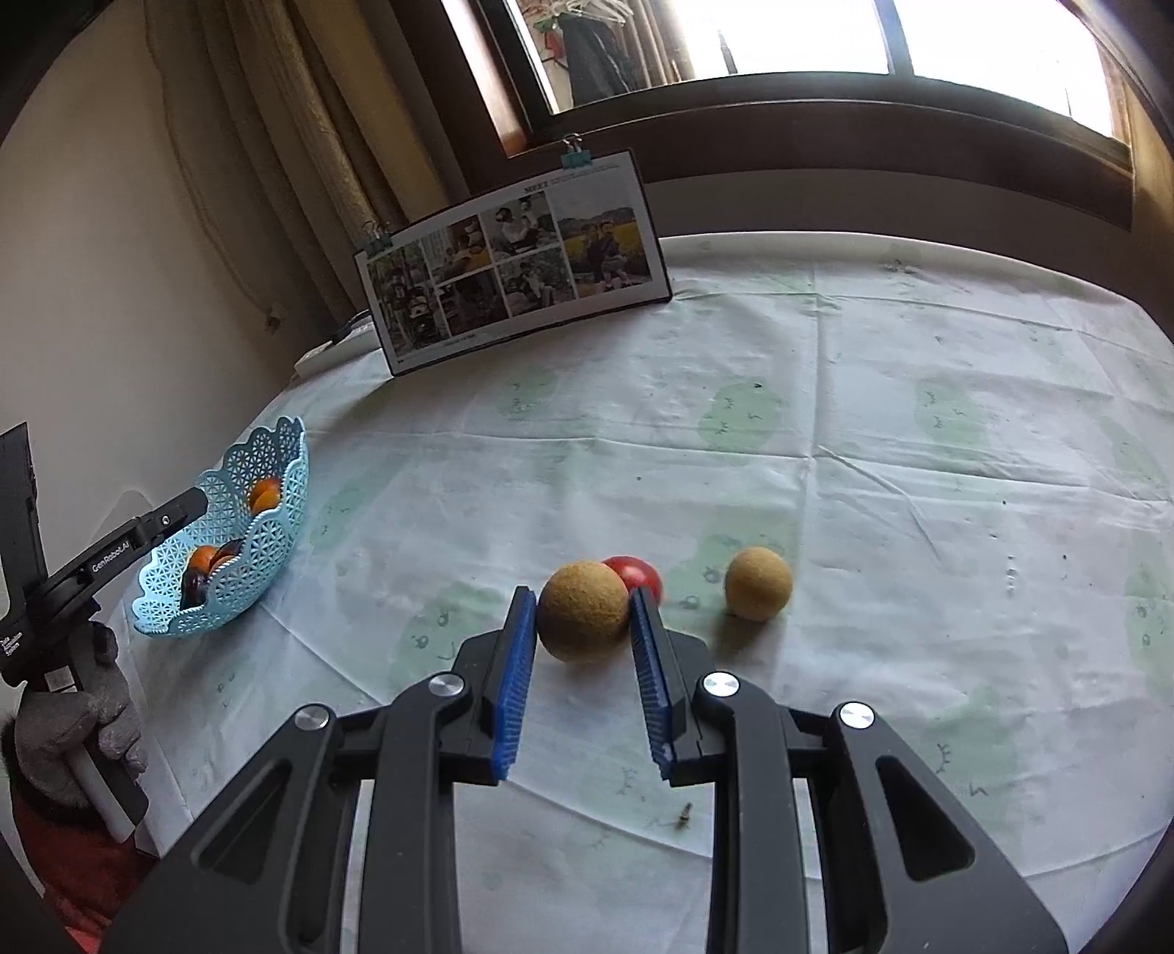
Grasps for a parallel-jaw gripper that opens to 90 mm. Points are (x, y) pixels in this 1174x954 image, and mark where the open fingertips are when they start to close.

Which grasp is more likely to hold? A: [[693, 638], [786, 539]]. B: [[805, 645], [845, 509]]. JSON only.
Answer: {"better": "A", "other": "misses"}

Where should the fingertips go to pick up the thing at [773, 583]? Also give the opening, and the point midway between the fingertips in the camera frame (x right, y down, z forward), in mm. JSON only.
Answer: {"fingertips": [[696, 596], [818, 594]], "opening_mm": 47, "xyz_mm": [64, 41, 154]}

